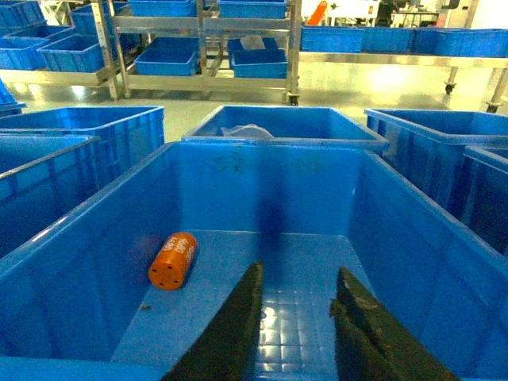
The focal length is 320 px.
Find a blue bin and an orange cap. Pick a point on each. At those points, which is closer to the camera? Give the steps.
Blue bin: at (427, 140), depth ~ 59.9 cm
Orange cap: at (170, 266), depth ~ 39.5 cm
Compare the depths: 39.5 < 59.9
Answer: orange cap
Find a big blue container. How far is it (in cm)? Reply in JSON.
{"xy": [255, 194], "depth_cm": 53.0}
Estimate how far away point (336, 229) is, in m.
0.547
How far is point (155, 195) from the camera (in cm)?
42.2
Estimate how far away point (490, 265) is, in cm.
21.2
